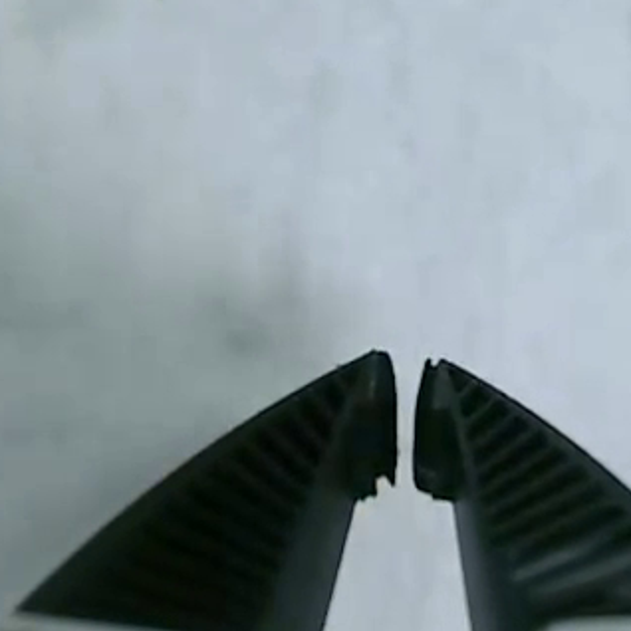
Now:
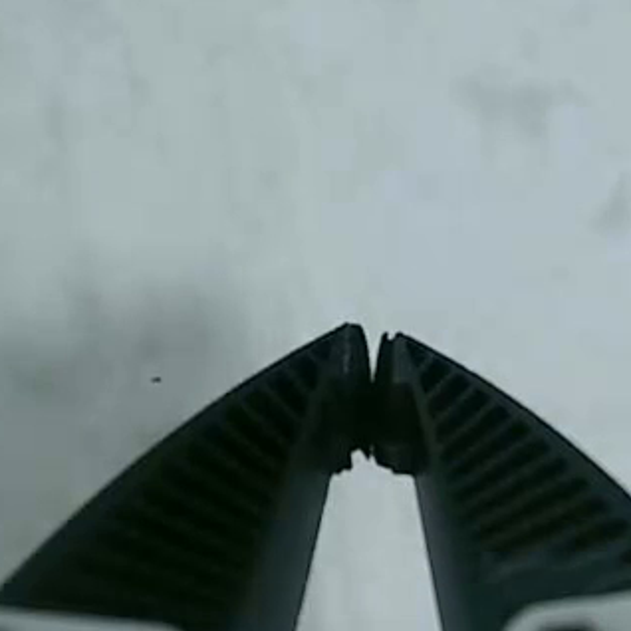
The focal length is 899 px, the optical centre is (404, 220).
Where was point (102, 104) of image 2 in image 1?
[360, 89]
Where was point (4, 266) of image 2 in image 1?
[234, 223]
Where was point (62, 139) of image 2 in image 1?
[316, 113]
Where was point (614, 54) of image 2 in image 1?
out of view
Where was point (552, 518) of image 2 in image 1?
on the gripper
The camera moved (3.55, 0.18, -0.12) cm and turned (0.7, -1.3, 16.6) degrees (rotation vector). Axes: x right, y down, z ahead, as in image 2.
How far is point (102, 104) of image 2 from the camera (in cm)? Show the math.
In image 1: (360, 89)
Lens distortion: small
With the camera's turn undone = (360, 89) rotated by (-0.7, 1.3, -16.6) degrees = (346, 115)
Disparity in x = 346 − 102 = 244 px
Pixels from centre = 346 − 404 = -58 px
Depth = (focal length × move right − pixels from centre × move ahead) / disparity = (899 × 3.55 − (-58) × (-0.12)) / 244 = (3191.45 − 6.96) / 244 = 3184.49 / 244 = 13.1 cm
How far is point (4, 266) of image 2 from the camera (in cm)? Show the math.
In image 1: (234, 223)
Lens distortion: small
With the camera's turn undone = (234, 223) rotated by (-0.7, 1.3, -16.6) degrees = (264, 279)
Disparity in x = 264 − 4 = 260 px
Pixels from centre = 264 − 404 = -140 px
Depth = (focal length × move right − pixels from centre × move ahead) / disparity = (899 × 3.55 − (-140) × (-0.12)) / 260 = (3191.45 − 16.8) / 260 = 3174.65 / 260 = 12.2 cm
